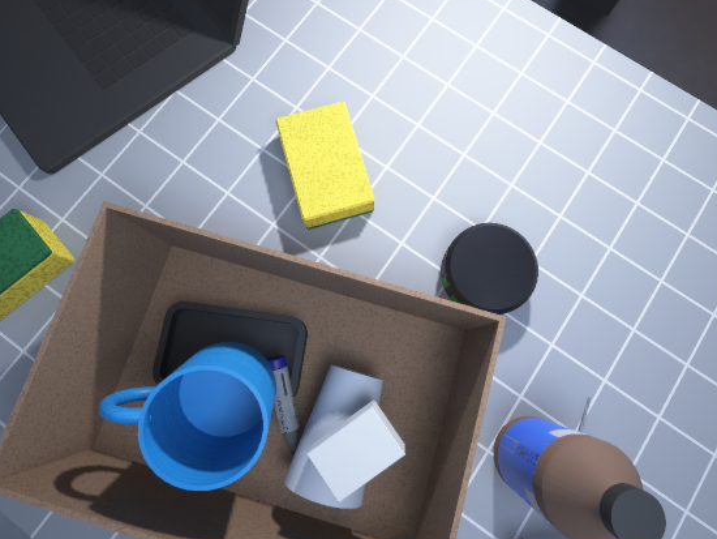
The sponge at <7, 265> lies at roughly 418 mm from the camera.
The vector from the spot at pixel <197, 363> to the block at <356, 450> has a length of 125 mm.
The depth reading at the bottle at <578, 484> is 284 mm.
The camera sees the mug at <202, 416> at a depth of 384 mm.
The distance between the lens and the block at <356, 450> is 332 mm.
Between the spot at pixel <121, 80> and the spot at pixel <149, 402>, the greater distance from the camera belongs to the spot at pixel <121, 80>.
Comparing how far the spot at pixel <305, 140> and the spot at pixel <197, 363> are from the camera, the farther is the spot at pixel <305, 140>.
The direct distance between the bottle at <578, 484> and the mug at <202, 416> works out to 279 mm.
